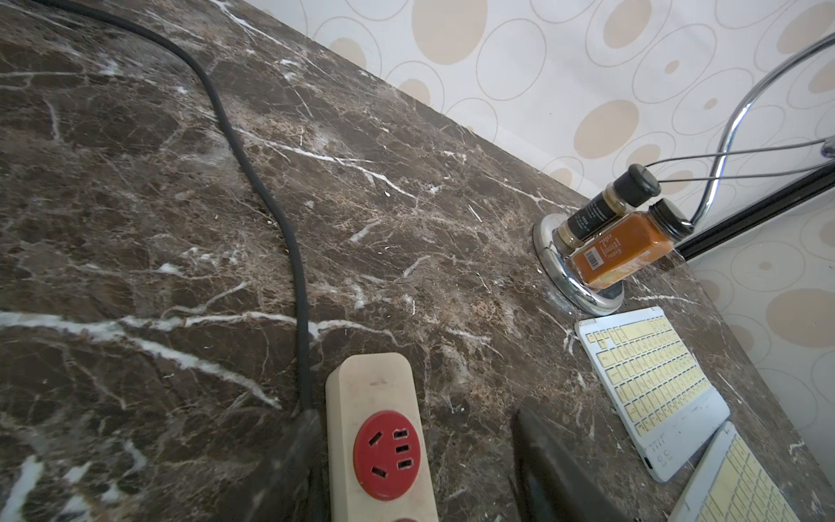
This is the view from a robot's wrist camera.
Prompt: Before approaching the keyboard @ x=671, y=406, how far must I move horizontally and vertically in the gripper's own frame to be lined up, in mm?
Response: 295 right; 204 down

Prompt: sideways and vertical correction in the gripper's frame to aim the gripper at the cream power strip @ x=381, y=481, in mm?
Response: 16 left; 65 down

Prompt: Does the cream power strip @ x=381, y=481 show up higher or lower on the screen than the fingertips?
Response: lower

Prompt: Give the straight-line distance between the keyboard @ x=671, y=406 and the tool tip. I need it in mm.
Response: 395

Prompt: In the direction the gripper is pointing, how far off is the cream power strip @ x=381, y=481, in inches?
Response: 0.7

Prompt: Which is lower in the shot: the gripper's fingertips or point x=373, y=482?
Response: point x=373, y=482

